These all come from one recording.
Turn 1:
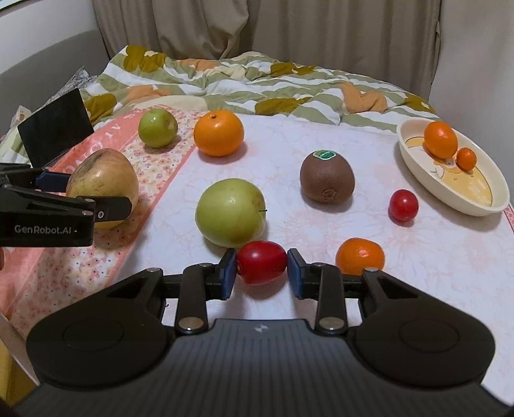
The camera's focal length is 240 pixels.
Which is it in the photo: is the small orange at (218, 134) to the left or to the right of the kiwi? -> Left
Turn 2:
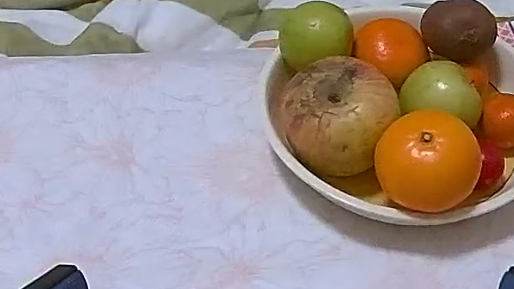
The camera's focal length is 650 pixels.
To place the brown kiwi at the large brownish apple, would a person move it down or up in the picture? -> Down
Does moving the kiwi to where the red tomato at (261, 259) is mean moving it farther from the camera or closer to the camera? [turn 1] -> Closer
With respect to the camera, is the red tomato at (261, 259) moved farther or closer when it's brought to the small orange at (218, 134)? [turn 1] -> Farther
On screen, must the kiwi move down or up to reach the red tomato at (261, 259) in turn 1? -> Down
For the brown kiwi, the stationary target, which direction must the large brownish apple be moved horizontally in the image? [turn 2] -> Right
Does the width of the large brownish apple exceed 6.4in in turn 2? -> No
